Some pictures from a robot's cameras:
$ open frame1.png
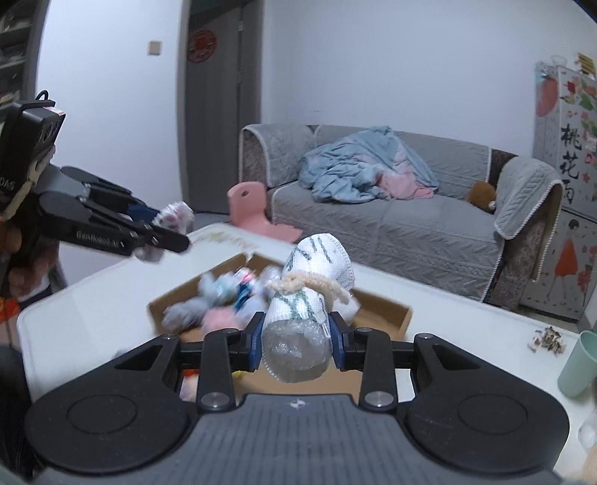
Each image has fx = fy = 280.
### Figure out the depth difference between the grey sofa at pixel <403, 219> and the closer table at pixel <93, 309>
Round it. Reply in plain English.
Roughly 74 centimetres.

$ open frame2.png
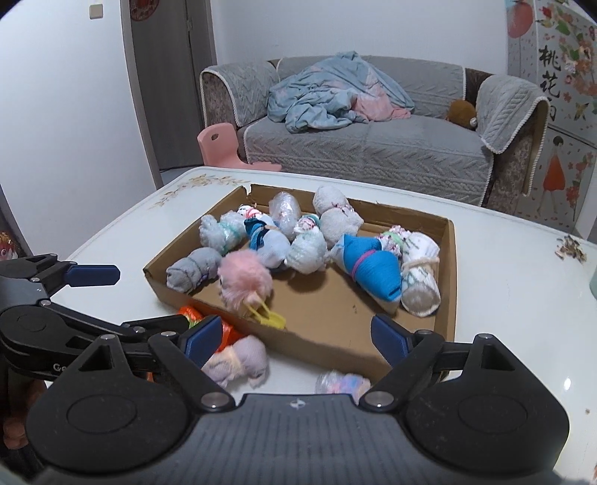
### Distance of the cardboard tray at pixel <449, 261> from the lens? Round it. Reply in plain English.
26 centimetres from the camera.

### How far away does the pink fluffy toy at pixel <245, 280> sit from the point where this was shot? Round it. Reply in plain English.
Somewhere near 27 centimetres.

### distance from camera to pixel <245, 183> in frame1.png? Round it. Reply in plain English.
133 centimetres, roughly.

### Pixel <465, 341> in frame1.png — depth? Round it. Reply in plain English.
Depth: 36 centimetres.

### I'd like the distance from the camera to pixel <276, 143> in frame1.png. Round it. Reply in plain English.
Somewhere near 144 centimetres.

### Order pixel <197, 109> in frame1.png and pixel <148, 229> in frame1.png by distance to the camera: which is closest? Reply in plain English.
The closer one is pixel <148, 229> in frame1.png.

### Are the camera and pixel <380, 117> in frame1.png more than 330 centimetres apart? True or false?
false

